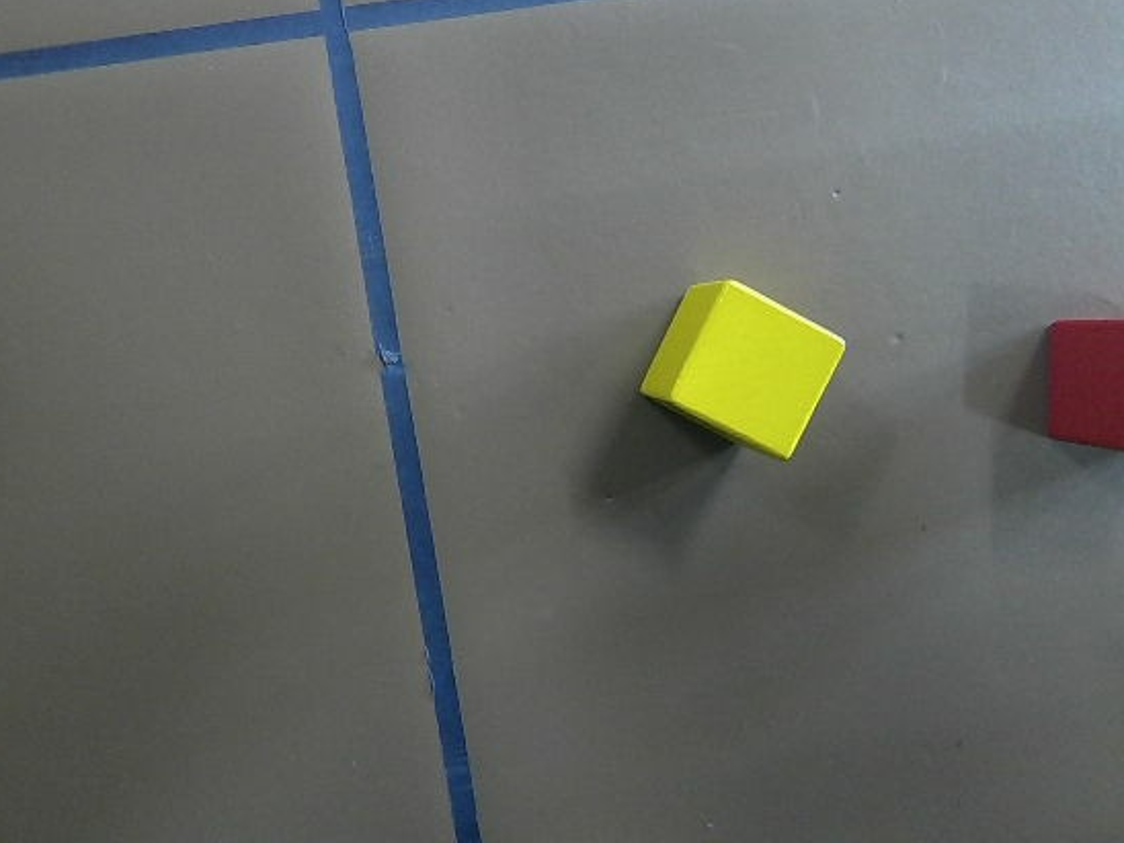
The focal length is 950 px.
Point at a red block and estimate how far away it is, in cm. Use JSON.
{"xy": [1104, 359], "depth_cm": 36.5}
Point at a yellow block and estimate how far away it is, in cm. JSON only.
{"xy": [743, 366], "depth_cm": 33.5}
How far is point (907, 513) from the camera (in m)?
0.391
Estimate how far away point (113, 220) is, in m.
0.365
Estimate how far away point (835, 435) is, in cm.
38.9
